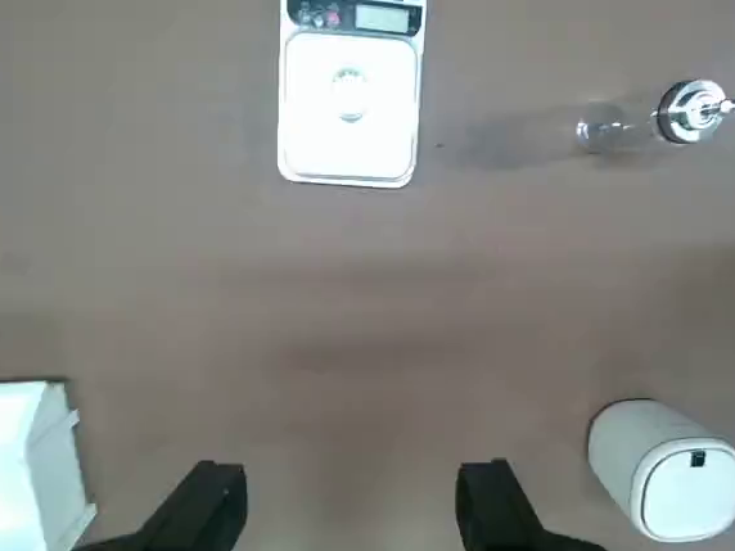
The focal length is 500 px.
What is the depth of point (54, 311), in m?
0.580
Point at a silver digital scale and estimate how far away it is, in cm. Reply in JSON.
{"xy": [350, 52], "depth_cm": 50.6}
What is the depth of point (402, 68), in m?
0.514
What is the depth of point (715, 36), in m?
0.565
